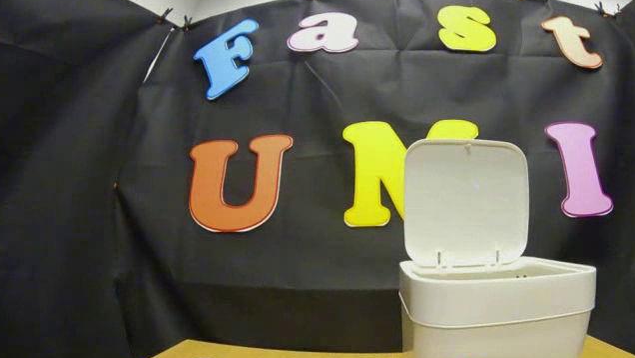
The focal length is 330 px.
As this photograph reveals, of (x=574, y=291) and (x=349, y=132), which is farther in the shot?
(x=349, y=132)

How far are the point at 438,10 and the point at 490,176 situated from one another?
2.802 ft

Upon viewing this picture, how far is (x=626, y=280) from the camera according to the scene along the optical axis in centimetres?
47.7

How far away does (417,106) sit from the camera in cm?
78.3

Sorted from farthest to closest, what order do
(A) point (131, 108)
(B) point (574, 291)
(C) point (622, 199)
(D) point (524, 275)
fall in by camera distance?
(A) point (131, 108)
(C) point (622, 199)
(D) point (524, 275)
(B) point (574, 291)

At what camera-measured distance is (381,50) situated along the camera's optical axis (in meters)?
0.87

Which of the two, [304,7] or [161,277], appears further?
[304,7]

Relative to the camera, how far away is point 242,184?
0.80 metres

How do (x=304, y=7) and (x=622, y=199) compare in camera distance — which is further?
(x=304, y=7)

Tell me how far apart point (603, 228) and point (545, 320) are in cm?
65.1

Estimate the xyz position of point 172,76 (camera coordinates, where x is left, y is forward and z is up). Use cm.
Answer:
(48.7, 94.0, 40.5)

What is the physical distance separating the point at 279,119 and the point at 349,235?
15.64 inches

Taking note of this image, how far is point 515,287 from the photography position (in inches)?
7.69

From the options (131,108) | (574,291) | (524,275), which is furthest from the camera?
(131,108)

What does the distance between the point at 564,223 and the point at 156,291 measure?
1086 mm

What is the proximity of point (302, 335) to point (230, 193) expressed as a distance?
0.43 meters

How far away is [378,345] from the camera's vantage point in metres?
0.61

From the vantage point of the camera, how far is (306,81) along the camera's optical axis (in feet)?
2.86

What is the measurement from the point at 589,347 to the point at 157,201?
46.05 inches

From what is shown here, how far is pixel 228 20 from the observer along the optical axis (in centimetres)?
101.2

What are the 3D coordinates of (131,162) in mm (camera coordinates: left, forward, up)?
(559, 845, 86)

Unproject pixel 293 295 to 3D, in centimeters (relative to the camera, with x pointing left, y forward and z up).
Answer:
(6.1, 67.2, -29.2)

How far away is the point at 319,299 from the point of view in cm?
65.8
